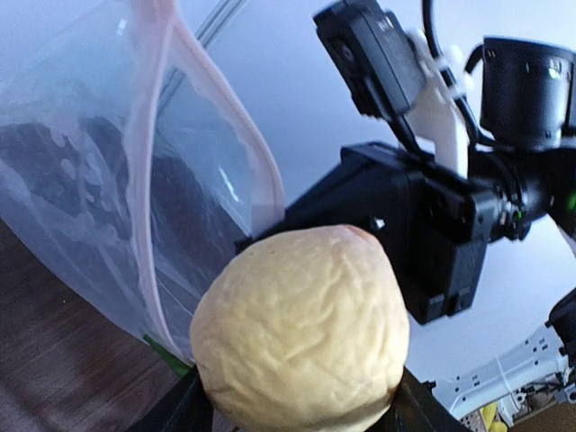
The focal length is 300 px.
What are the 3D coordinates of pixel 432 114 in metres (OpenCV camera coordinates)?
(0.063, -0.051, 0.123)

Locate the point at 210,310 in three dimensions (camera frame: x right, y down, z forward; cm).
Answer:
(-2.3, 2.3, 7.8)

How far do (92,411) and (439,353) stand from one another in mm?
651

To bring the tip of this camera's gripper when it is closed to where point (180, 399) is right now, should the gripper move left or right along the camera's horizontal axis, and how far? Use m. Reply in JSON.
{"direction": "left", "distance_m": 0.032}

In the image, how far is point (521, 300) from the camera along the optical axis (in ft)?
1.620

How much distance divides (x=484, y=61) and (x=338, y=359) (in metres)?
0.181

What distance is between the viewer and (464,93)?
10.4 cm

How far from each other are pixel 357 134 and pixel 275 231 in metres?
0.430

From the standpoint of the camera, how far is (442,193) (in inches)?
4.60

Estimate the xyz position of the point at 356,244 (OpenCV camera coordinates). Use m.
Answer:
(0.017, 0.005, 0.082)

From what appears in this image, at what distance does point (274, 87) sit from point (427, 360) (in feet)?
2.191

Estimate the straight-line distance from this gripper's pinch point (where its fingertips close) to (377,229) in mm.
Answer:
71

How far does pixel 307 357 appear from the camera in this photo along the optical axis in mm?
66

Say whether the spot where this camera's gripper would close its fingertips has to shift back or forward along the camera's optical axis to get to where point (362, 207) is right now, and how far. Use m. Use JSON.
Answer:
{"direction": "forward", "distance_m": 0.033}

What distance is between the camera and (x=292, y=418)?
0.064 meters

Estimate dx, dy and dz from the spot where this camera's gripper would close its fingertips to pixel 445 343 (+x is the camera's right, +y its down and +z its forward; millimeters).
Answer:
(328, 206, 481)

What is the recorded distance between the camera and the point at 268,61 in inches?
20.64

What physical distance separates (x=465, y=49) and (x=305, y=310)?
0.549 meters

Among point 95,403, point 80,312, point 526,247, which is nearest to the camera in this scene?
point 95,403

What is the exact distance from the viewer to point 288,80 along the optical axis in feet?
1.720

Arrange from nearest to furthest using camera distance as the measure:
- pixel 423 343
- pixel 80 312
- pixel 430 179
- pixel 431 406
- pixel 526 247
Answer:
pixel 431 406
pixel 430 179
pixel 80 312
pixel 526 247
pixel 423 343

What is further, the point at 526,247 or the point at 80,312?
the point at 526,247

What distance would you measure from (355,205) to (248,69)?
0.523 meters

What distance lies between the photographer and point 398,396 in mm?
77

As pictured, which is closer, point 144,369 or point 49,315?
point 49,315

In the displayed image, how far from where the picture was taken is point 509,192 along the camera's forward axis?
0.141 m

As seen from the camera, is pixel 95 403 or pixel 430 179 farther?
pixel 95 403
